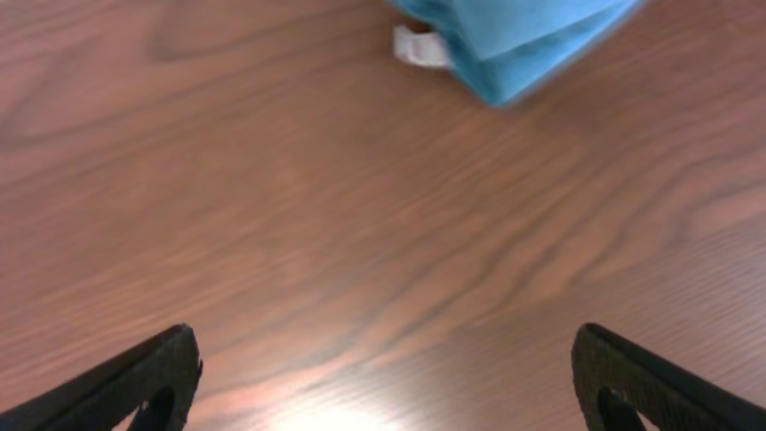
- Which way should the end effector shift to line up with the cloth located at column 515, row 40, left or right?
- Right
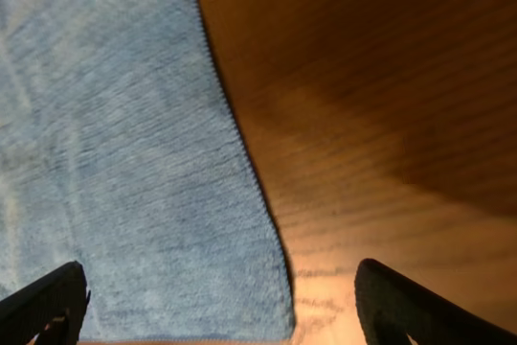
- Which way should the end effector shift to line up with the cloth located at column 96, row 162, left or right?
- Left
